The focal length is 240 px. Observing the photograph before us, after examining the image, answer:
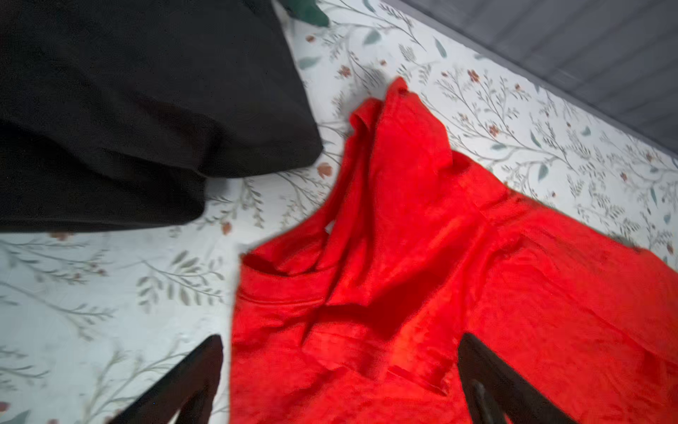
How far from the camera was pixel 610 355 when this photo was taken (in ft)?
0.955

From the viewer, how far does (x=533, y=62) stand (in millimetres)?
379

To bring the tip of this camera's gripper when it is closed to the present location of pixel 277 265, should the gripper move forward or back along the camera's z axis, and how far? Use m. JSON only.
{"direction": "forward", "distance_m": 0.105}

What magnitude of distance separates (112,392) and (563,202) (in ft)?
1.666

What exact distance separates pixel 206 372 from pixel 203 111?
4.22 inches

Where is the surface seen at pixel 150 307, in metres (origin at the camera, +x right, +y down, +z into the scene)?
(-0.140, 0.066, 0.175)

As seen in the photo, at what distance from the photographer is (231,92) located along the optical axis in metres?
0.122

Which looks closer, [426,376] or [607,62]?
[426,376]

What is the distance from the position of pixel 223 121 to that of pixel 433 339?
0.237 meters

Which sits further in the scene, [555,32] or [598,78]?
[598,78]

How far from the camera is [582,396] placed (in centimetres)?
26.8

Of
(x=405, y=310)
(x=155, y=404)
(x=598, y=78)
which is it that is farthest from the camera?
(x=598, y=78)

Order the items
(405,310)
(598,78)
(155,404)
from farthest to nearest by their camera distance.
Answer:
(598,78)
(405,310)
(155,404)

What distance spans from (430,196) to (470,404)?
185mm

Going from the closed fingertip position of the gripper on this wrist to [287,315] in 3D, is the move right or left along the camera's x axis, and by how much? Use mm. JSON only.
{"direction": "left", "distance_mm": 41}

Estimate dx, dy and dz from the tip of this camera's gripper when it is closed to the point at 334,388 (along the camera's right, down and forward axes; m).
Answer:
(-0.003, 0.082, 0.098)

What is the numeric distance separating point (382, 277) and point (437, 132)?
0.143 metres

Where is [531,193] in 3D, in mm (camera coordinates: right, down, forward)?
(253, -23, 313)

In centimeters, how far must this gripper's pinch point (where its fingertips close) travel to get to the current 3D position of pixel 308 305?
11.1

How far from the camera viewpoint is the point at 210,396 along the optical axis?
0.281ft

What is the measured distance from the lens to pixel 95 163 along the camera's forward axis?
4.27 inches

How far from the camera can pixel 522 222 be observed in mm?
268

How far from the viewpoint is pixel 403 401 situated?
0.212 m

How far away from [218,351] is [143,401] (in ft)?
0.093

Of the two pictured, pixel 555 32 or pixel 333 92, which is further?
pixel 555 32

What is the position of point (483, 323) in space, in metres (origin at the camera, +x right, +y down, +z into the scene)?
(0.153, 0.110, 0.251)

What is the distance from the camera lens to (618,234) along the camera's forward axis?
346 mm
